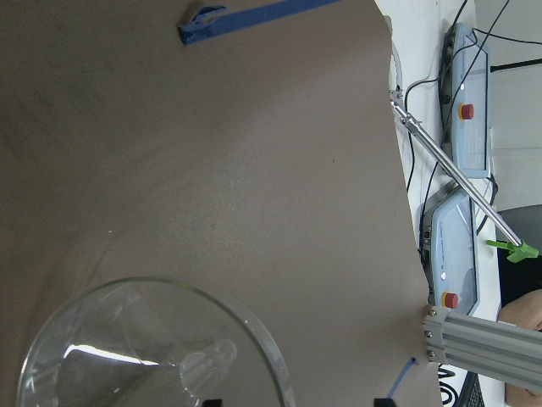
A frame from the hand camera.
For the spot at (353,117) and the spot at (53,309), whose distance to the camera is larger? spot at (353,117)
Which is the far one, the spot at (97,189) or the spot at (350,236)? spot at (350,236)
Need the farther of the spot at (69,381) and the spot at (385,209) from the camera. spot at (385,209)
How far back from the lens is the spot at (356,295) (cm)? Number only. 37.3
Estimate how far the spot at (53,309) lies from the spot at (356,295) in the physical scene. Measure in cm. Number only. 26.8
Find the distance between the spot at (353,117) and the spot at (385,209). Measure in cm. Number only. 10.9
